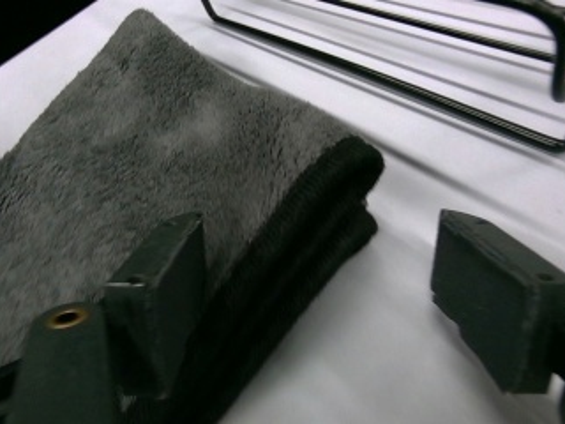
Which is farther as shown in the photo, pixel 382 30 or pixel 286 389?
pixel 382 30

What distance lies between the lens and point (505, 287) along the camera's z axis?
0.219 ft

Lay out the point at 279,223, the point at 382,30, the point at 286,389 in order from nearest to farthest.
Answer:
the point at 279,223 → the point at 286,389 → the point at 382,30

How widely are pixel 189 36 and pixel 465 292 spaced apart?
215 millimetres

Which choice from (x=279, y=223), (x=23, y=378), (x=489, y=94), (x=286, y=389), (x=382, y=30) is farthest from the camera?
(x=382, y=30)

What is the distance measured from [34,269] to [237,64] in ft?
0.44

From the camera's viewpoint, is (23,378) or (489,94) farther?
(489,94)

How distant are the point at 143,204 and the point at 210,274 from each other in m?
0.04

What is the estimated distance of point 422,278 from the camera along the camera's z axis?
11.0cm

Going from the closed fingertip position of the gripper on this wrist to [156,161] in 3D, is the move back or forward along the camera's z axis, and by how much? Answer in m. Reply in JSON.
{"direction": "forward", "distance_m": 0.021}

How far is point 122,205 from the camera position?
12.3 centimetres

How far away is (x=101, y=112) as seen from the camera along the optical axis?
6.48 inches

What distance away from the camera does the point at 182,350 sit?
3.05 inches

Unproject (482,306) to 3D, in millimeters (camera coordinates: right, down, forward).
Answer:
(39, 18, 73)

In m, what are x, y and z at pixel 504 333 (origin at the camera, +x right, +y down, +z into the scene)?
(0.040, 0.022, 0.068)

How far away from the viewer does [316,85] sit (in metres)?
0.17

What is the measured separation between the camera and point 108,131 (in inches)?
6.15

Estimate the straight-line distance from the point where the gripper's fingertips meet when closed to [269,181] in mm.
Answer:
28

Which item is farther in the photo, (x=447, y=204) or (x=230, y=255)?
(x=447, y=204)

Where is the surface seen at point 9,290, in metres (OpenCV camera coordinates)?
(-0.083, 0.024, 0.117)

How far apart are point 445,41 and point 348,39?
0.144 feet

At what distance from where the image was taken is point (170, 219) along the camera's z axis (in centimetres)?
9.2

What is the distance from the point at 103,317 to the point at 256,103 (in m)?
0.08

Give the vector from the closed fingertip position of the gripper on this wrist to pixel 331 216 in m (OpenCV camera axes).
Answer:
(0.001, -0.005, -0.027)

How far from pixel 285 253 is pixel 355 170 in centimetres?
2.4

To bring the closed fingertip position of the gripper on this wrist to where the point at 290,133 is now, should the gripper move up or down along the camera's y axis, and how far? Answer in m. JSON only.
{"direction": "up", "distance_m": 0.026}

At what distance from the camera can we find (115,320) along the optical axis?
0.215 feet
